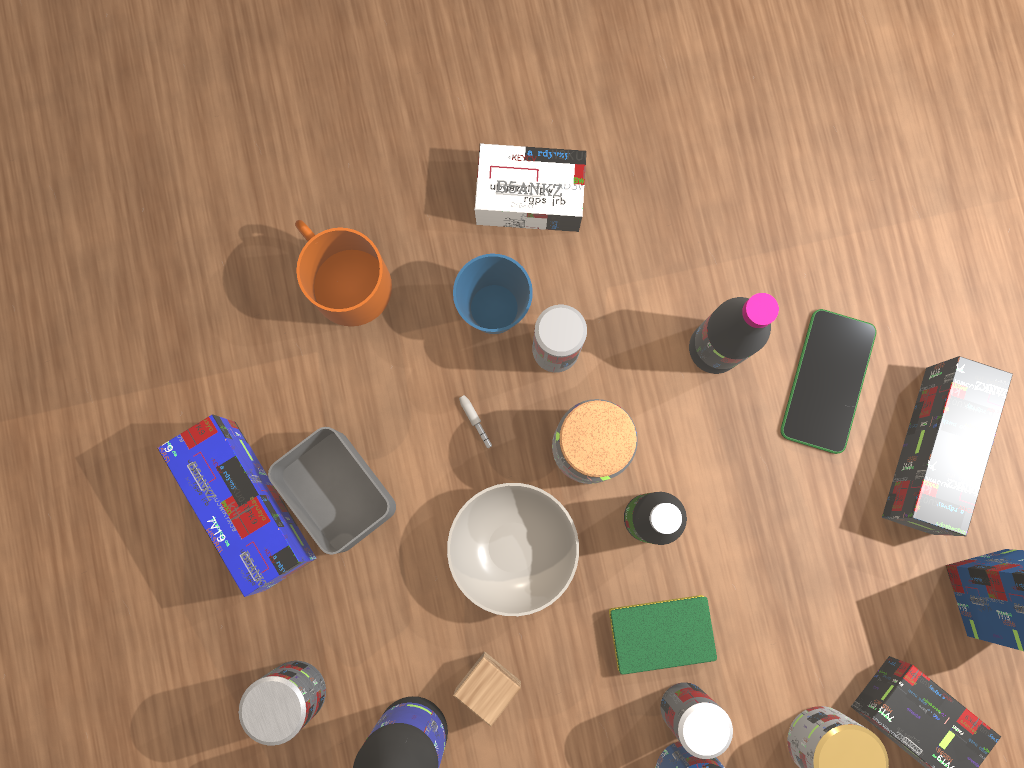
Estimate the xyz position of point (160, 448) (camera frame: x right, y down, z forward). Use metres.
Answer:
(-0.362, 0.066, 1.107)

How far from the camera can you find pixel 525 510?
118.3cm

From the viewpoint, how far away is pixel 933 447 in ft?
3.638

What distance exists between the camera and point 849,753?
1055 millimetres

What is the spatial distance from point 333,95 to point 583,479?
0.538 meters

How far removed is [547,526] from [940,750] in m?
0.460

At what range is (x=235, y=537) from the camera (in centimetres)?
109.6

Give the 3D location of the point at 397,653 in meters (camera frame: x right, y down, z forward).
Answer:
(-0.125, 0.295, 1.175)

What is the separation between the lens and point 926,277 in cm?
122.4

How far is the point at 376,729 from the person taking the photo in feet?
3.350

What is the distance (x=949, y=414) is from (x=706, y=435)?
0.831ft

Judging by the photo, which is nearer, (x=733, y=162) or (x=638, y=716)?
(x=638, y=716)

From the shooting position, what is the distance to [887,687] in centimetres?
111.8

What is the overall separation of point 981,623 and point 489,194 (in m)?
0.692

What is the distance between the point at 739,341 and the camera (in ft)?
3.446

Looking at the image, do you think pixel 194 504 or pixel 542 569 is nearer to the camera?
pixel 194 504

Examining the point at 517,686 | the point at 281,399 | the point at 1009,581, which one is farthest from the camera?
the point at 281,399
